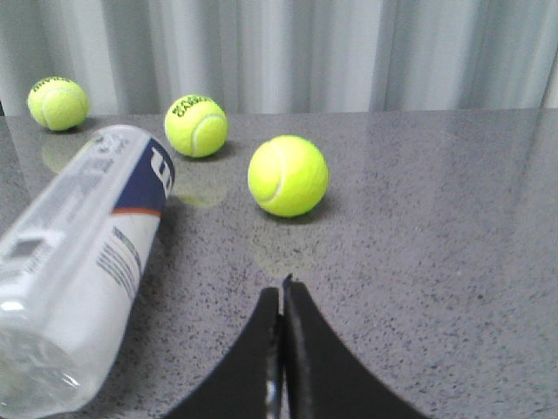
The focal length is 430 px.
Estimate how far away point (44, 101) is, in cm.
51.7
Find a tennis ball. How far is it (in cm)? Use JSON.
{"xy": [288, 169], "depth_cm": 33.1}
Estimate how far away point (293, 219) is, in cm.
36.1
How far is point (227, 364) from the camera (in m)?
0.08
